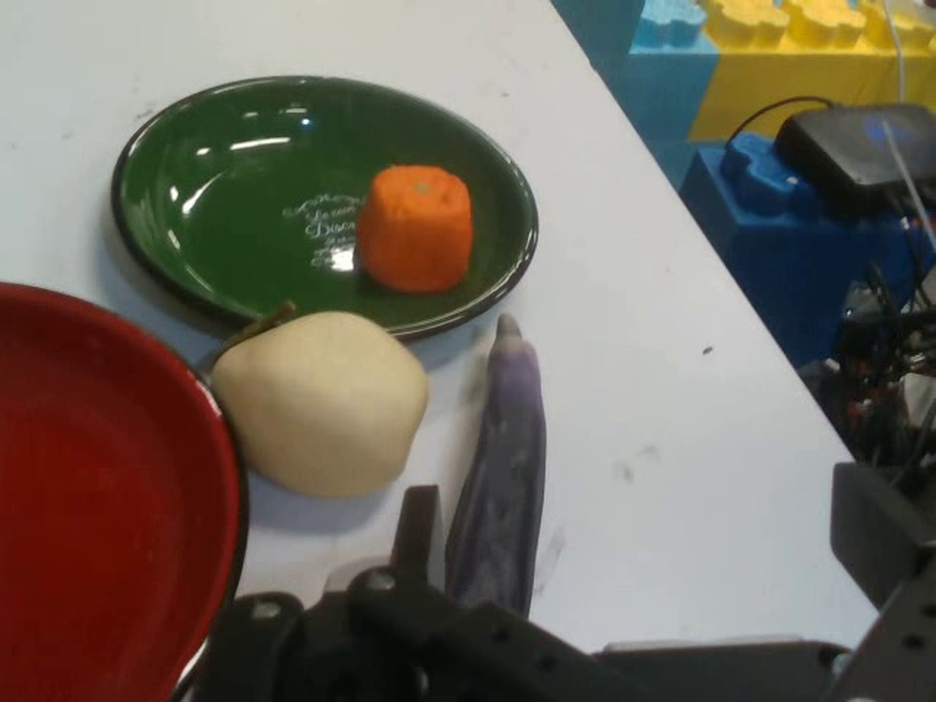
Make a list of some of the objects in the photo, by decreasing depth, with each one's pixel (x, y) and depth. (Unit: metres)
- blue toy block: [674, 158]; 1.437 m
- yellow toy block: [824, 48]; 1.389 m
- blue toy block: [661, 85]; 1.320 m
- blue toy block: [796, 263]; 1.085 m
- green oval dish: [243, 199]; 0.501 m
- orange block: [414, 230]; 0.451 m
- red plate: [123, 505]; 0.358 m
- beige round vegetable: [332, 404]; 0.345 m
- purple eggplant: [492, 541]; 0.344 m

